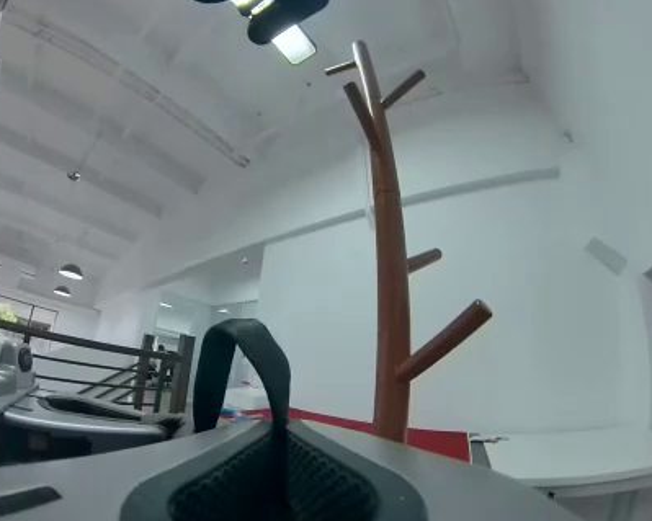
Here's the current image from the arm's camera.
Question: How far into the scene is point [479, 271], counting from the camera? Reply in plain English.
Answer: The camera is separated from point [479, 271] by 125.3 cm.

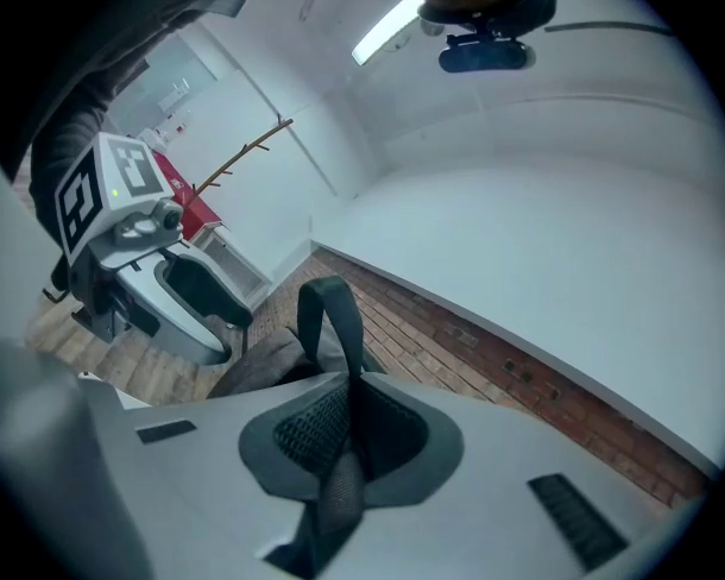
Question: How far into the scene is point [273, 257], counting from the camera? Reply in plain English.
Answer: The camera is separated from point [273, 257] by 220.4 cm.

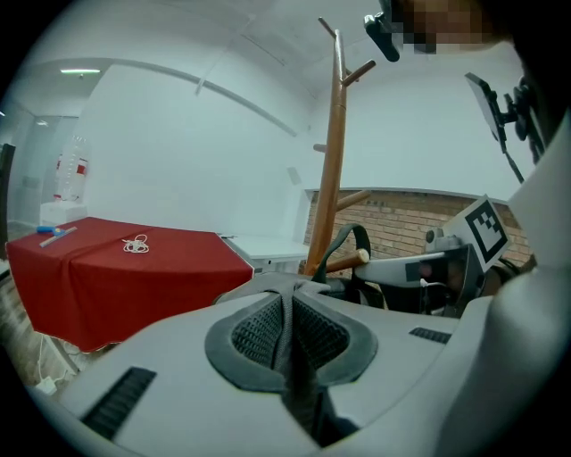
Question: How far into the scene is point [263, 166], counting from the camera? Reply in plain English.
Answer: The camera is separated from point [263, 166] by 134.6 cm.

